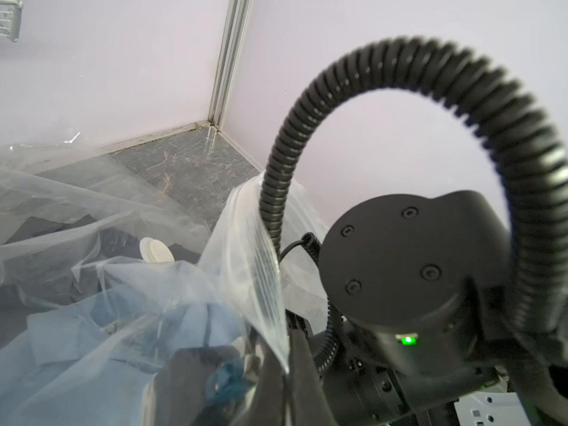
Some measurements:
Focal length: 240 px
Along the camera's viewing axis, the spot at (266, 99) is 64.1cm out.
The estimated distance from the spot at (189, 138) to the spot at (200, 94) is 14.2cm.
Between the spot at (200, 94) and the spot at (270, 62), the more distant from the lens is the spot at (200, 94).
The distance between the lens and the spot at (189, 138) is 64.4cm.
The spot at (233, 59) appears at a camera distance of 64.4cm.
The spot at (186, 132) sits 65.5cm from the camera.
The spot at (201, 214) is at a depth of 51.4cm.
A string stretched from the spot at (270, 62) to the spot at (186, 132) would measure 28.3cm.
